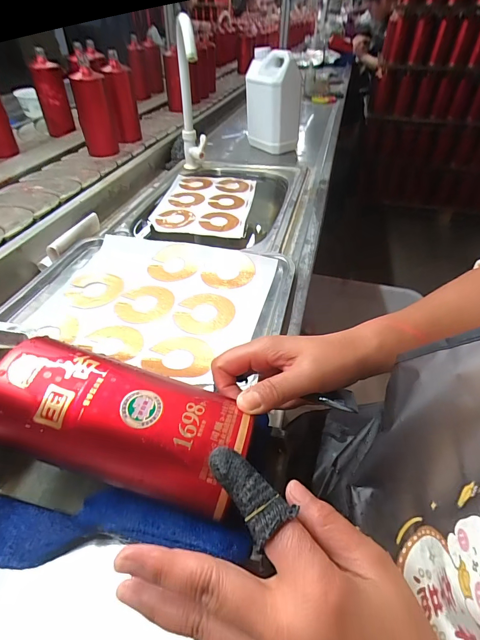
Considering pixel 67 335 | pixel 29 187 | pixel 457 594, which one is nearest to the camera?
pixel 457 594

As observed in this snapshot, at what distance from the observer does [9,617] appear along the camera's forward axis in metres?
0.245

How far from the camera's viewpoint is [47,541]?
0.272 meters

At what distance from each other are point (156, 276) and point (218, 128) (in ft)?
3.607

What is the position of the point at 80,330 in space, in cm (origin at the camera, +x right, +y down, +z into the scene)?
(-21.4, 1.4, 45.9)

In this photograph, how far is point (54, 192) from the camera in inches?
29.83

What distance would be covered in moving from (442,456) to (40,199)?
82.6 cm

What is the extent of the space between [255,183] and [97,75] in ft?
1.620

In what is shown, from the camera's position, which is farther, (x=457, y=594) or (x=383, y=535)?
(x=383, y=535)

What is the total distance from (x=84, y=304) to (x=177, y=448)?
1.180 ft

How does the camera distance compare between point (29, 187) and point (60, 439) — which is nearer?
point (60, 439)

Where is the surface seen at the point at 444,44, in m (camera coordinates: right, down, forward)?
(1.082, -1.454, 1.814)

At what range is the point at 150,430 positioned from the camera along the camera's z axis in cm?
21.7

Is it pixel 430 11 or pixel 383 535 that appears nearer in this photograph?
pixel 383 535

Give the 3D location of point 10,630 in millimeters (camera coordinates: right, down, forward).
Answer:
(-161, 217, 240)

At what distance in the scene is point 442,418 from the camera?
20.4 cm

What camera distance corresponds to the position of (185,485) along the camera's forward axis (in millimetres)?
220

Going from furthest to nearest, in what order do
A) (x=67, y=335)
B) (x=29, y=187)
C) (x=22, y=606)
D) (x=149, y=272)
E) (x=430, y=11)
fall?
(x=430, y=11), (x=29, y=187), (x=149, y=272), (x=67, y=335), (x=22, y=606)

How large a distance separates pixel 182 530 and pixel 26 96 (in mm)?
1663

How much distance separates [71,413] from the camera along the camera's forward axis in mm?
218

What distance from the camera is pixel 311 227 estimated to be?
64.1 centimetres

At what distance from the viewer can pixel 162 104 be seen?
1373 millimetres

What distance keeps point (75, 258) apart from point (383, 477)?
55.5 cm
